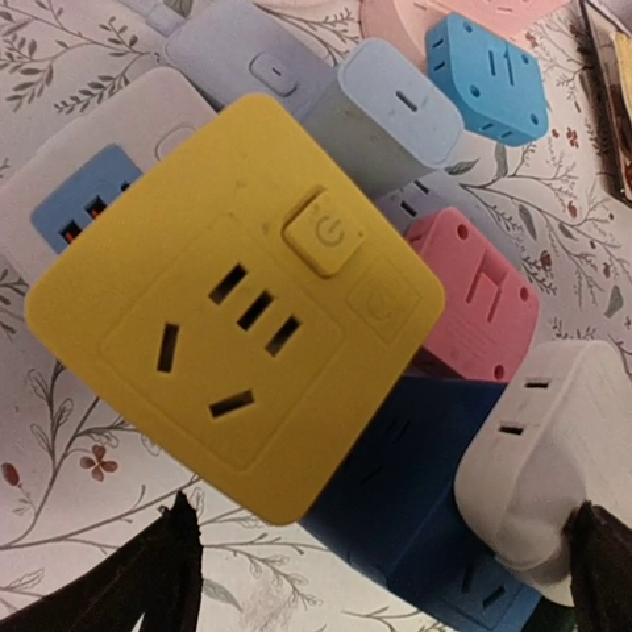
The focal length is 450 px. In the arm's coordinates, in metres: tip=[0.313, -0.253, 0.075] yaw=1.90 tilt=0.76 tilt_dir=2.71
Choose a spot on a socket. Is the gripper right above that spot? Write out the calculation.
Socket: pixel (227, 306)
Where the gripper would land: (385, 537)
Offset right in the picture ≈ -0.037 m
Offset up in the picture ≈ 0.050 m
Picture right, in the arm's axes = (cos(yaw), sin(yaw)) = (cos(1.90), sin(1.90)) = (-0.323, 0.946)
Picture up, in the arm's axes = (-sin(yaw), cos(yaw)) = (-0.946, -0.323)
Move = offset right * picture right + offset up * picture up = -0.037 * (-0.323, 0.946) + 0.050 * (-0.946, -0.323) = (-0.035, -0.051) m
Goal = tip + move = (0.313, -0.253) + (-0.035, -0.051) = (0.278, -0.304) m
Distance to move = sqrt((-0.035)^2 + (-0.051)^2) = 0.062 m
Lined up (within 0.02 m)? 0.062 >= 0.02, so no
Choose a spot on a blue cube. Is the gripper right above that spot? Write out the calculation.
Blue cube: pixel (487, 75)
Where the gripper would land: (385, 537)
Offset right in the picture ≈ 0.077 m
Offset up in the picture ≈ 0.161 m
Picture right, in the arm's axes = (cos(yaw), sin(yaw)) = (cos(1.90), sin(1.90)) = (-0.323, 0.946)
Picture up, in the arm's axes = (-sin(yaw), cos(yaw)) = (-0.946, -0.323)
Move = offset right * picture right + offset up * picture up = 0.077 * (-0.323, 0.946) + 0.161 * (-0.946, -0.323) = (-0.177, 0.021) m
Goal = tip + move = (0.313, -0.253) + (-0.177, 0.021) = (0.136, -0.232) m
Distance to move = sqrt((-0.177)^2 + 0.021^2) = 0.178 m
Lined up (within 0.02 m)? 0.178 >= 0.02, so no
